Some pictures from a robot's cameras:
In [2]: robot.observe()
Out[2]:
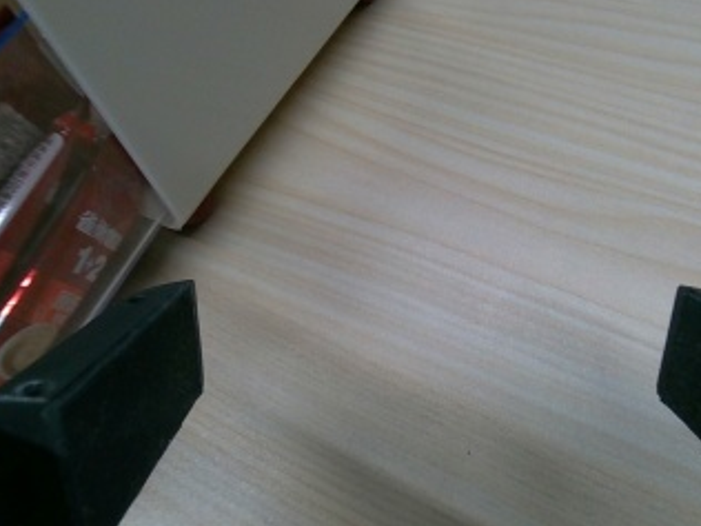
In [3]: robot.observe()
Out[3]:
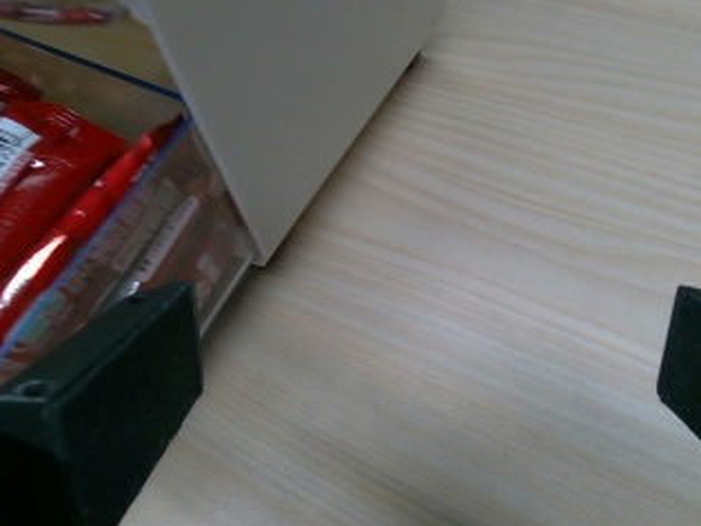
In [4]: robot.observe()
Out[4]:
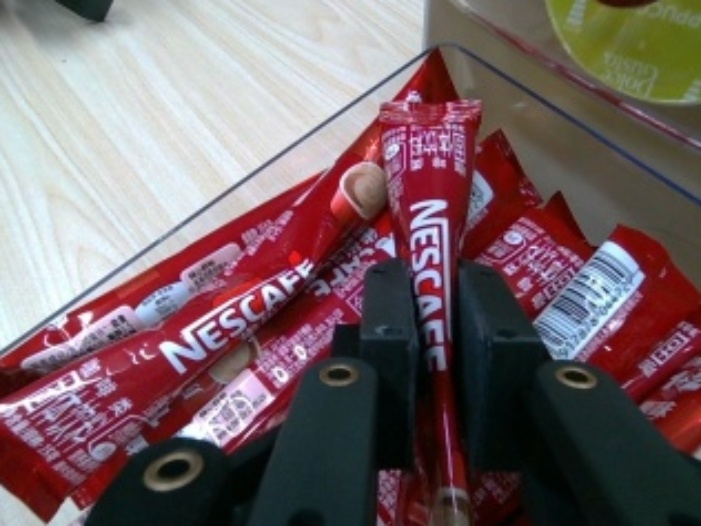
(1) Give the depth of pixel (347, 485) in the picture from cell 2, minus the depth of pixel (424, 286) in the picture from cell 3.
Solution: -0.055m
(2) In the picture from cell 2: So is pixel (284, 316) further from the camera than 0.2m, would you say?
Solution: no
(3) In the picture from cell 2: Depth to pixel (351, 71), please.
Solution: 0.187m
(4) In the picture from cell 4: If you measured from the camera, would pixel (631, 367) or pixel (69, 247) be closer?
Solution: pixel (631, 367)
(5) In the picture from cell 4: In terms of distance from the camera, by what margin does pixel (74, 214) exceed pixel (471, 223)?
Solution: 0.101m
